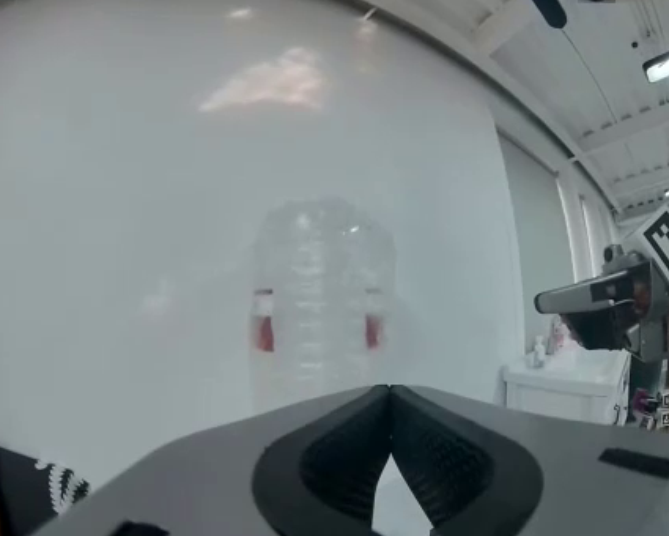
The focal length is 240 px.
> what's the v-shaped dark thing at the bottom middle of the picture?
the gripper's fingers
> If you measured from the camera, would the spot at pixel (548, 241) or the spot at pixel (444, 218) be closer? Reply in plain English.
Pretty sure it's the spot at pixel (444, 218).
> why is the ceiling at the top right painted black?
it isn't black, the ceiling there is white.
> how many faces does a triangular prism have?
five
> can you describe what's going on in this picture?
a gripper with dark fingers points at a big, glossy white surface that fills most of the view. a clear, ribbed shape with two red patches shows faintly on it. off to the right there's a grey device, a white cabinet and a white ceiling with beams.
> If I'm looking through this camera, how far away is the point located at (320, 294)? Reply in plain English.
Close to 37.1 cm.
